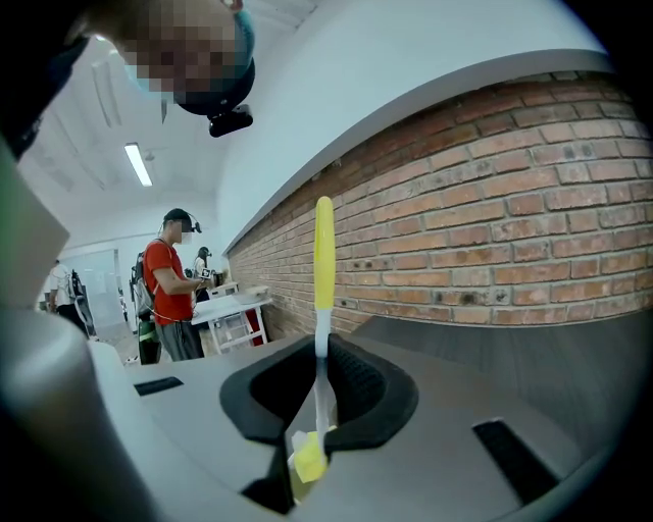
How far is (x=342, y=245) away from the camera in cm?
68.0

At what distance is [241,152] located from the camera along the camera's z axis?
127.6cm

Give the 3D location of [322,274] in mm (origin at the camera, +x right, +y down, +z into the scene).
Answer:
(-3, 12, 104)

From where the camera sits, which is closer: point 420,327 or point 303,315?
point 420,327

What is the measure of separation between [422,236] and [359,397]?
482 millimetres

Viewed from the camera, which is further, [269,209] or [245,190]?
[245,190]

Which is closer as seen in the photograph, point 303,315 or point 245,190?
point 303,315

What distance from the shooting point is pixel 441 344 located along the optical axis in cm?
32.1

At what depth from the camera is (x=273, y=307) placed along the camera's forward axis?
1.397 meters

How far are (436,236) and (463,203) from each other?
0.123m

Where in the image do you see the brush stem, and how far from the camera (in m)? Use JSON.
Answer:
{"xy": [320, 383], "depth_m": 0.092}

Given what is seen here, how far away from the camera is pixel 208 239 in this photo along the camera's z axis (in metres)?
2.960

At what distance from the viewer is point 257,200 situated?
1011 mm

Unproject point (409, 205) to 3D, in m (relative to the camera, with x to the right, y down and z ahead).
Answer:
(0.263, -0.169, 0.447)

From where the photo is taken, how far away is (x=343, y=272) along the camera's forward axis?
2.289 ft

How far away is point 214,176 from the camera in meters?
2.618

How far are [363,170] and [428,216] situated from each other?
0.301 meters

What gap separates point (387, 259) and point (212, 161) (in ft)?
11.005
